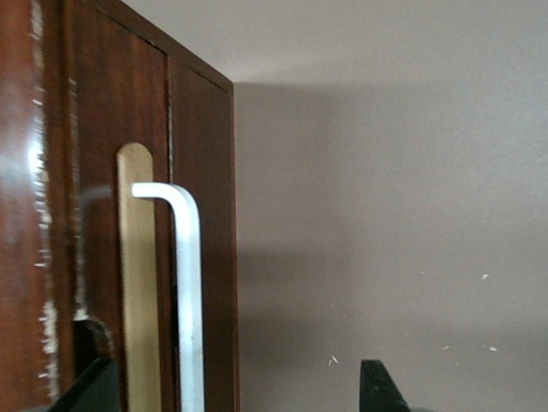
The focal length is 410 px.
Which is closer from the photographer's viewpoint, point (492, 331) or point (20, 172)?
point (20, 172)

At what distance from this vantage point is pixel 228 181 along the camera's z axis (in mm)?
344

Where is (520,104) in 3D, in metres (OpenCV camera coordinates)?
(0.175, -0.072, 0.299)

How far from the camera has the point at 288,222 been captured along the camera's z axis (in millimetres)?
347

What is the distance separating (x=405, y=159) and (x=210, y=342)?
0.667ft

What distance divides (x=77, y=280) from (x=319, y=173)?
21.6cm

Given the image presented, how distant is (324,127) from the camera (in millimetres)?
337

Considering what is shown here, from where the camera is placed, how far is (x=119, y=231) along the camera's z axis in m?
0.192

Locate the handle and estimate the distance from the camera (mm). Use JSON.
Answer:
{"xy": [187, 316], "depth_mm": 198}

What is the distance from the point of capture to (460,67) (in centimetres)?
30.9

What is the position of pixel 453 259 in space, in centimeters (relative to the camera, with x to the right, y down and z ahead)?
(13.6, 4.1, 31.3)

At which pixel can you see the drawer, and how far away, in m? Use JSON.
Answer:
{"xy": [149, 305], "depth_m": 0.207}

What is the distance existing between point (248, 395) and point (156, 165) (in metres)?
0.238

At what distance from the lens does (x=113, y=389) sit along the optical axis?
0.142m

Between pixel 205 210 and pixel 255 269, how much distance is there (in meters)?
0.087

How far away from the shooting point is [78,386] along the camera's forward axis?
0.122 meters

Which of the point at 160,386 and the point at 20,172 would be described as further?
the point at 160,386

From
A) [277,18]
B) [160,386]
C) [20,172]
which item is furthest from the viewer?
[277,18]

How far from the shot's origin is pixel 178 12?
0.372 meters
